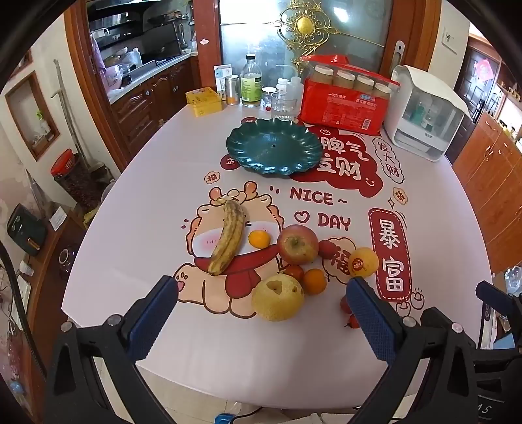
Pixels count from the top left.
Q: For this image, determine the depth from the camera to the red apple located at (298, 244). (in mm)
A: 294 millimeters
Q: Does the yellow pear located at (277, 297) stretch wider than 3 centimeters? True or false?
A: true
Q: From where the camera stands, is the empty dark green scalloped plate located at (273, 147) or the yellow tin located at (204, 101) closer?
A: the empty dark green scalloped plate
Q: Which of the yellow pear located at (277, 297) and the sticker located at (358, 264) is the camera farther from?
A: the sticker
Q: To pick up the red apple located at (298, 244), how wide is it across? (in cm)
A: 6.3 centimeters
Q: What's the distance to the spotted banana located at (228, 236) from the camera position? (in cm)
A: 32.0 centimeters
